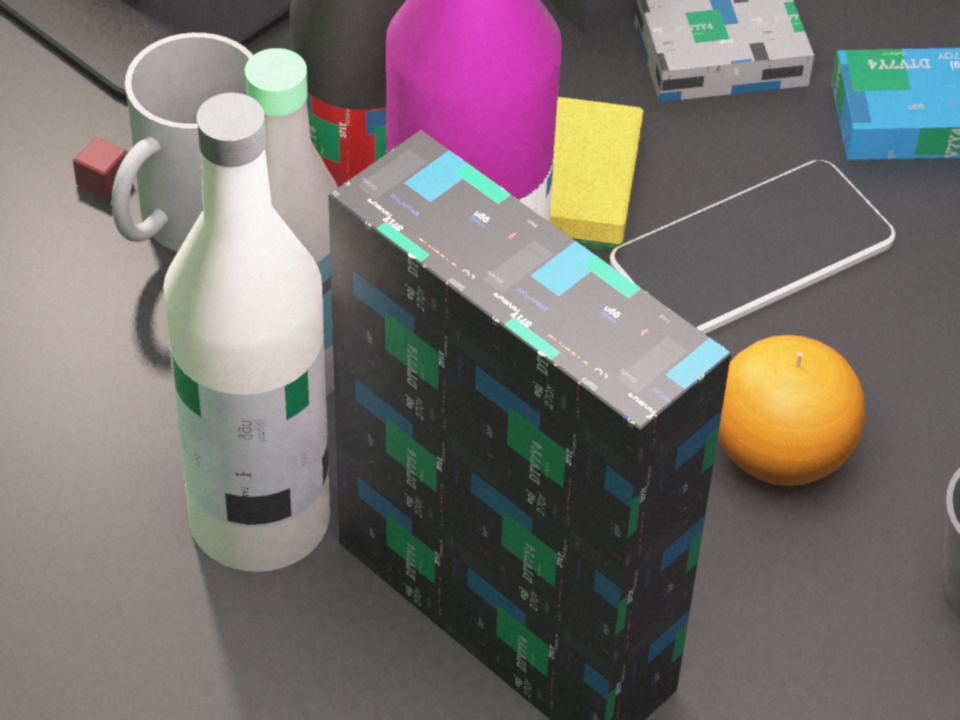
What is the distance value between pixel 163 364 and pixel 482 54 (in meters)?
0.308

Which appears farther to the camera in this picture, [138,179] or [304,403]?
[138,179]

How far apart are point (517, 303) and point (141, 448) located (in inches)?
14.12

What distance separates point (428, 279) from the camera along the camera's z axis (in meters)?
1.099

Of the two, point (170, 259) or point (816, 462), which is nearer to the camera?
point (816, 462)

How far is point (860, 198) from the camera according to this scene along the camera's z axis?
149.2 centimetres

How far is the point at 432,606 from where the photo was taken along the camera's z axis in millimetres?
1290

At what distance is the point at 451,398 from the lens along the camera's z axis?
3.760 ft

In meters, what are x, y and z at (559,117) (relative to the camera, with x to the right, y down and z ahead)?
(0.048, -0.147, 1.503)

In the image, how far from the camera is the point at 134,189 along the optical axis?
58.78 inches

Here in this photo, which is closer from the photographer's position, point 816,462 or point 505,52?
point 505,52

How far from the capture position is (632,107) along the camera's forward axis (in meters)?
1.510

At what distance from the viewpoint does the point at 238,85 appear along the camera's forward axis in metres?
1.446

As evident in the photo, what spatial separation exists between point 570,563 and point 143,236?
39.8 cm

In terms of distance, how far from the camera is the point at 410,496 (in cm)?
123.5

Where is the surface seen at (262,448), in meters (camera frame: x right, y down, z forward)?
(-0.108, 0.044, 1.237)

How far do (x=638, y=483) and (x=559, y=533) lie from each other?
0.082 meters

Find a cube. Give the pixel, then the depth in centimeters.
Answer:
(98,166), 147.2 centimeters

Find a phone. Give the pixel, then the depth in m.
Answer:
(756, 246), 1.465 m
